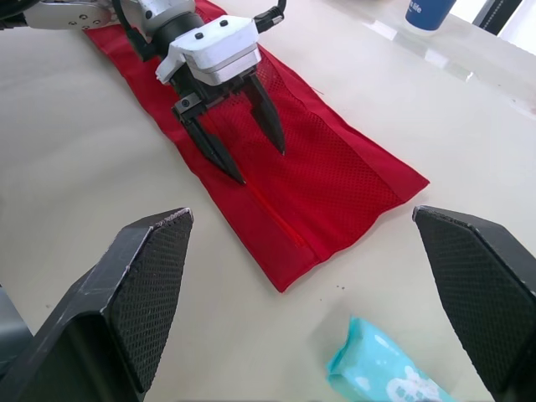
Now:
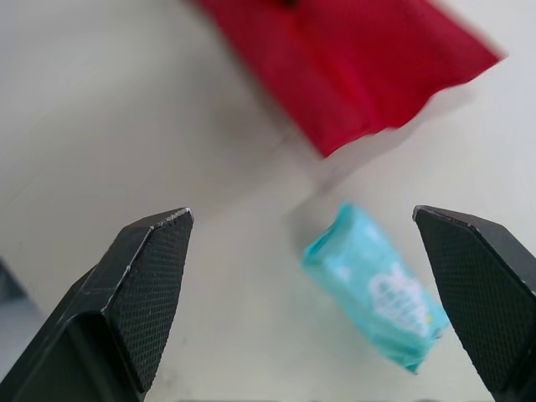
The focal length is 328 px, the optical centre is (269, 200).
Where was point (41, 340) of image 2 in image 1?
on the gripper
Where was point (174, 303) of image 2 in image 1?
on the gripper
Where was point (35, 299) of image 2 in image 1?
out of view
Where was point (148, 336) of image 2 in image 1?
on the gripper
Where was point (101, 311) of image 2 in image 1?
on the gripper
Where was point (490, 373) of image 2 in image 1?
on the gripper
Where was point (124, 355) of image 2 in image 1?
on the gripper
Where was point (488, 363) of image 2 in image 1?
on the gripper
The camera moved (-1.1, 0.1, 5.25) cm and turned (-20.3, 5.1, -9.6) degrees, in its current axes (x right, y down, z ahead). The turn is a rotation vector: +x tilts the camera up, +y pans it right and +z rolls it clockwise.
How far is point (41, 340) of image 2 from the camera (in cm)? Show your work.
Match in image 1: it moves with the camera, so can't triangulate
Estimated depth: about 5.1 cm
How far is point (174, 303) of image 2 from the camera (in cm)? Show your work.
Match in image 1: it moves with the camera, so can't triangulate
Estimated depth: about 8.6 cm
